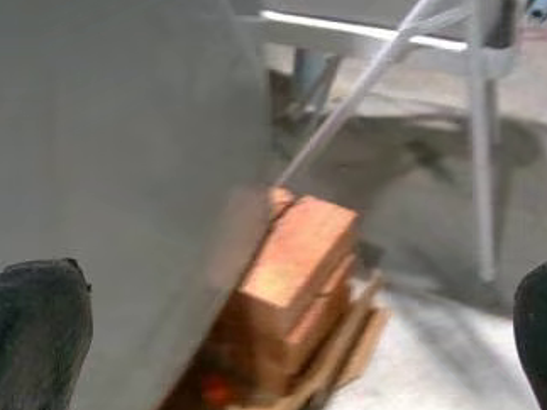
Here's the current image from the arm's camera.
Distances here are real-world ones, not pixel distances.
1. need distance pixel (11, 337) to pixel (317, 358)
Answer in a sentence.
I get 907 millimeters.
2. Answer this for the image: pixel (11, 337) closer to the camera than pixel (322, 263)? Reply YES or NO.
YES.
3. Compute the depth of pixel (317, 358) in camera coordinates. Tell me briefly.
Approximately 951 millimeters.
